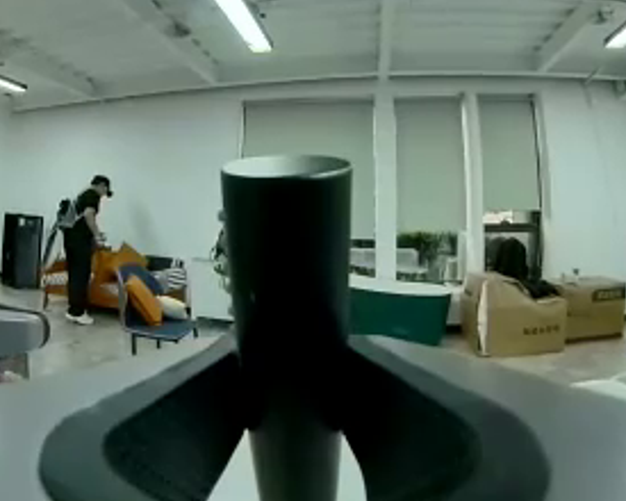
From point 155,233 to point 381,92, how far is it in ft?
9.791

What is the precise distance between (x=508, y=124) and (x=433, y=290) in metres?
2.002

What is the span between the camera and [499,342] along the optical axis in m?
2.721

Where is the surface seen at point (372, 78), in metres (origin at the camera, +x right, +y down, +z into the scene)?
(0.656, -1.808, 3.335)

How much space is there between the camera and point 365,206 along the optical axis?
362.7cm

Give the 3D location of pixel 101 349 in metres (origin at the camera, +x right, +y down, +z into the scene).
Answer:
(-1.693, 0.876, 2.597)

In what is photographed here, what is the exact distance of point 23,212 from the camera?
391.9 cm

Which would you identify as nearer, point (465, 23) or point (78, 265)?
point (465, 23)

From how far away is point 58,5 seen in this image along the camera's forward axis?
6.243ft

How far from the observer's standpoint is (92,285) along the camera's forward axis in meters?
3.260

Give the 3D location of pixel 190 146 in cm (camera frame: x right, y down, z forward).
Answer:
(-139.7, -112.6, 361.1)

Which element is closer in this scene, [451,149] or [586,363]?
[586,363]

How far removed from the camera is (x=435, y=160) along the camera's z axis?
3475mm

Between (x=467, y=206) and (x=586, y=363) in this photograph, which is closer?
(x=586, y=363)

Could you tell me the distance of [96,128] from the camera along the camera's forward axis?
369.7 cm

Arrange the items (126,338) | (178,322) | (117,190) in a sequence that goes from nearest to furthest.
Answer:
(178,322) < (126,338) < (117,190)

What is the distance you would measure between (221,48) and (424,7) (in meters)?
1.951

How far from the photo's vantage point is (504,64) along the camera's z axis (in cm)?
288.1

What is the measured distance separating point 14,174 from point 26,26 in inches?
102.03

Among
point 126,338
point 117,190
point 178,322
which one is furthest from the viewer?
point 117,190

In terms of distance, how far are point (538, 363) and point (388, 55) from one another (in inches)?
114.69

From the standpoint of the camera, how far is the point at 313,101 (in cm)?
351.4

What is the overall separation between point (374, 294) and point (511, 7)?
2.600m
